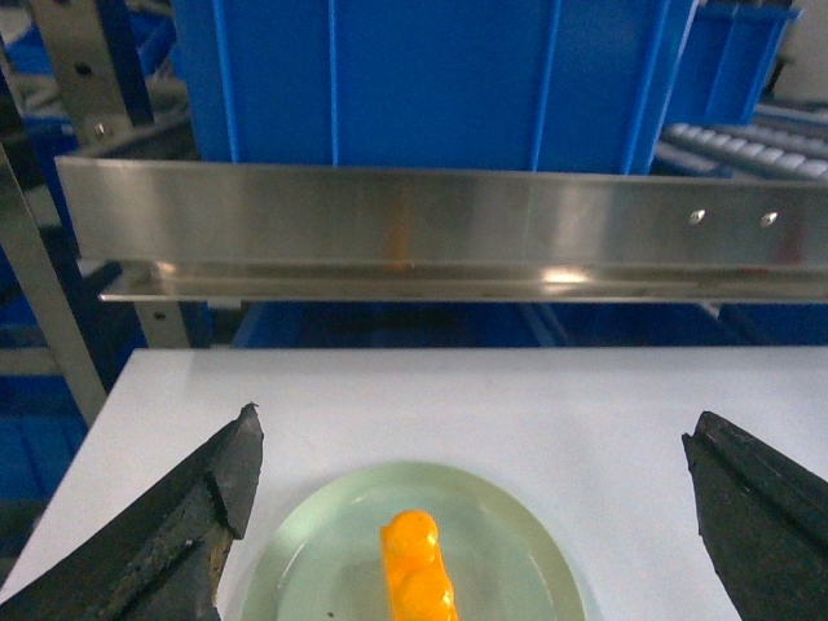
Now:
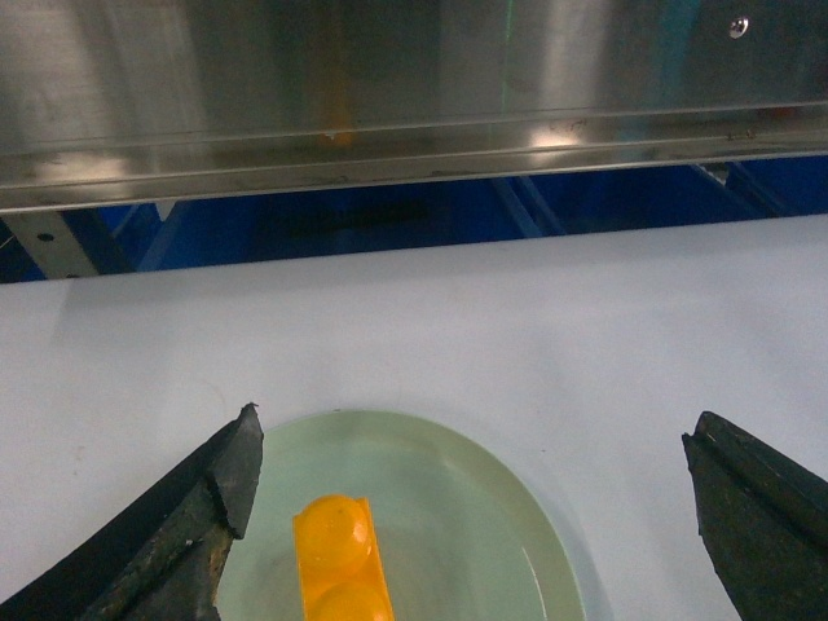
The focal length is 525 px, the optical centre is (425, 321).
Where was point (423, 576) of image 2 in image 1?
[464, 588]
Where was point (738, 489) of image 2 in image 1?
on the gripper
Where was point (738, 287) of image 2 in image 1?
[711, 398]
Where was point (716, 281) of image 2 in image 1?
[693, 392]
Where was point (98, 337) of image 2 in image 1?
[216, 395]
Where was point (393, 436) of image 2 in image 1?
[443, 485]
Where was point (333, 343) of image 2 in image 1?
[395, 415]
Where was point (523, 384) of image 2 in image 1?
[540, 458]
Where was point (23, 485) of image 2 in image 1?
hidden
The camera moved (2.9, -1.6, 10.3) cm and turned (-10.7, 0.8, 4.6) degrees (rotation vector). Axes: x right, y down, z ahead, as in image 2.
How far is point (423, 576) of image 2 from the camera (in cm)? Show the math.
In image 1: (464, 588)
Lens distortion: small
Corrected for the turn = (464, 588) rotated by (10.7, -0.8, -4.6) degrees = (470, 471)
Shift in y = 471 − 576 = -105 px
Pixels from centre = 471 − 321 = 150 px
Depth = (focal length × move down − pixels from centre × move ahead) ÷ shift = (525 × (-1.6) − 150 × 10.3) ÷ (-105) = (-840 − 1545) ÷ (-105) = -2385 ÷ (-105) = 22.7 cm
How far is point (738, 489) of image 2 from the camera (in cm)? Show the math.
In image 1: it moves with the camera, so can't triangulate
Estimated depth ≈ 8.4 cm
